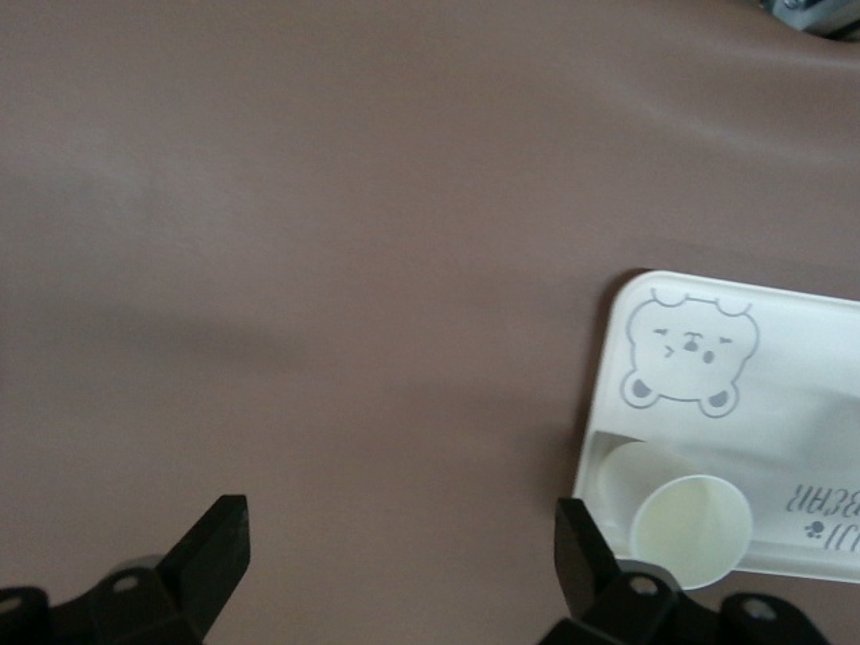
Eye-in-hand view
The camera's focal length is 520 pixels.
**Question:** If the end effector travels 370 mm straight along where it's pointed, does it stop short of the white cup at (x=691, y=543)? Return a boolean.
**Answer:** False

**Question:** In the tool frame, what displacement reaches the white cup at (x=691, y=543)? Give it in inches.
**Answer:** 7.1 right, then 3.8 down, then 6.8 forward

